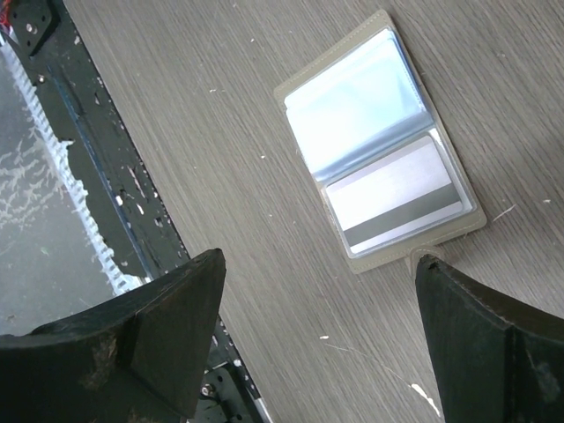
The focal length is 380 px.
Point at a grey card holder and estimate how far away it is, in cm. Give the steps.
Location: (370, 136)
Endpoints: (329, 51), (420, 246)
Apparent size = sqrt((420 - 329)**2 + (246 - 51)**2) = 215 px
Real size ~ 15.5 cm
Distance from the camera = focal length * real size / apparent size = 380 * 15.5 / 215 = 27.4 cm
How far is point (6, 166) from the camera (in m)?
0.50
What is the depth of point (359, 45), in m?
0.26
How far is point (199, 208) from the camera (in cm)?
36.0
